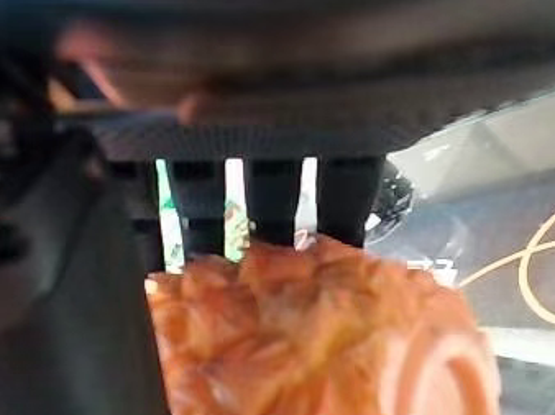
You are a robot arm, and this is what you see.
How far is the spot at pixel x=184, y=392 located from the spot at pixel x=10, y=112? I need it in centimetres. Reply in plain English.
Straight line: 6cm.
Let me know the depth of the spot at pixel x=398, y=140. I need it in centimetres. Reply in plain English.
I'd estimate 8cm.
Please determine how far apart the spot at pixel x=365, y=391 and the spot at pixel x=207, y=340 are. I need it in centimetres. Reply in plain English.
They're about 3cm apart.
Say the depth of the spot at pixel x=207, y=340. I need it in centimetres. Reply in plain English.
That's 10cm.
